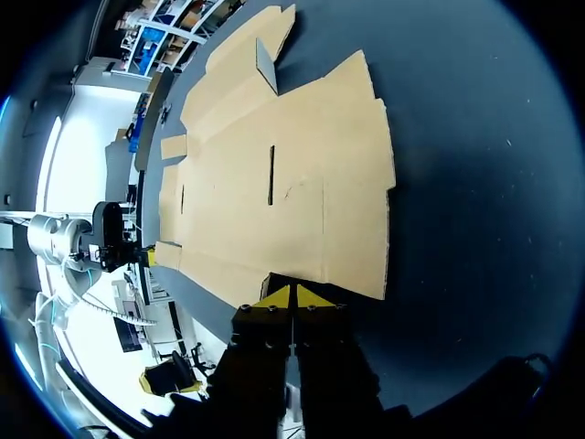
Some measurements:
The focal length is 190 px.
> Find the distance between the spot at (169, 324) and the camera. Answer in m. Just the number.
2.584
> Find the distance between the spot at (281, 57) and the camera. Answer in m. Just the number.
0.137
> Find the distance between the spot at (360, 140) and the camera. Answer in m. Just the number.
0.091
